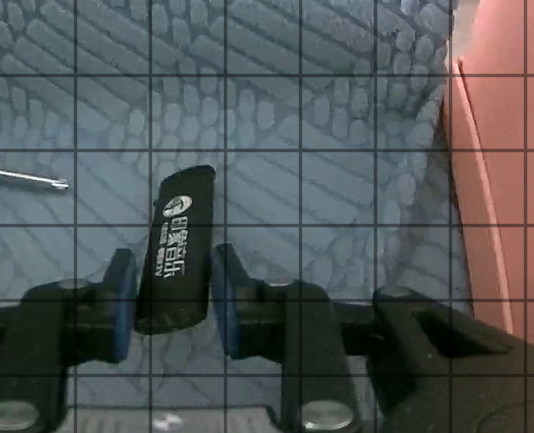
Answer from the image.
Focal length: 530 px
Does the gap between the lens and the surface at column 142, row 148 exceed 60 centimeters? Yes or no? No.
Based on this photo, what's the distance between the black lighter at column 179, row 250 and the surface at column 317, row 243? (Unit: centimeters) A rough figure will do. Roughly 8 centimeters.
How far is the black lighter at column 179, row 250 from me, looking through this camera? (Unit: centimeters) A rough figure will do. Around 15 centimeters.
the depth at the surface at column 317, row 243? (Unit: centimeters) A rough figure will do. I'd say 21 centimeters.
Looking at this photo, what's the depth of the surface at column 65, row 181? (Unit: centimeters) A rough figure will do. Maybe 23 centimeters.
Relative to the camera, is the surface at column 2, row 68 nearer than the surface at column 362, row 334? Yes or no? No.
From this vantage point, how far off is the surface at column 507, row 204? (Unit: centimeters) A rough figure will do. Roughly 18 centimeters.
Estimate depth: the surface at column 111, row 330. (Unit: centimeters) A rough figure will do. Estimated at 9 centimeters.
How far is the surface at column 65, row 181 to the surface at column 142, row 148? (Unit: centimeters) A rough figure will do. 4 centimeters or so.
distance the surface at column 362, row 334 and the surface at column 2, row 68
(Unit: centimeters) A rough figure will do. Roughly 22 centimeters in a straight line.
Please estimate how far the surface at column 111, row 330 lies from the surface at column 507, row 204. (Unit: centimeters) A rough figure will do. Just about 14 centimeters.
